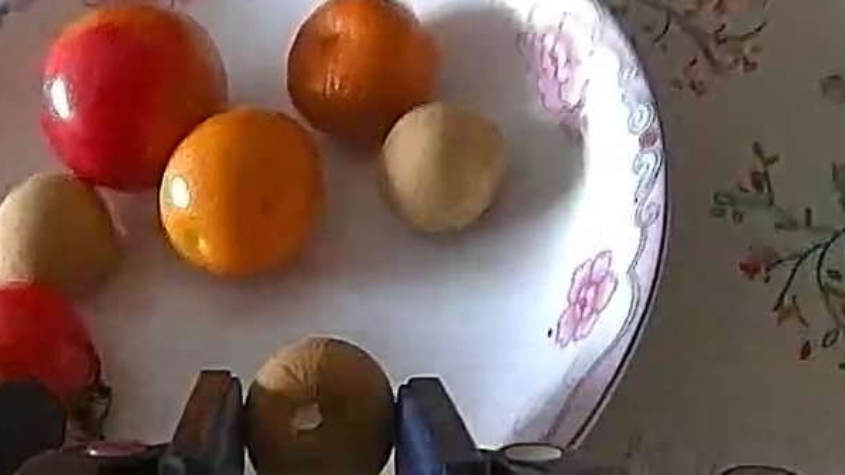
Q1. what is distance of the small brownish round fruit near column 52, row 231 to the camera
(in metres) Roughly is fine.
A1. Around 0.22 m.

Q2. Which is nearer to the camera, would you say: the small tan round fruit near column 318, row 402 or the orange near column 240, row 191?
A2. The small tan round fruit is nearer.

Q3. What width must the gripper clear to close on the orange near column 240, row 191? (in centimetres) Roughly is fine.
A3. The orange near column 240, row 191: about 3 cm.

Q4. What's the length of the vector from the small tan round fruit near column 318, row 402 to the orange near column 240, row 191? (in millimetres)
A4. Looks like 79 mm.

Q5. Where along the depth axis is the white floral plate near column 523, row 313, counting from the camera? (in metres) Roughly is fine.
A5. The depth is 0.20 m.

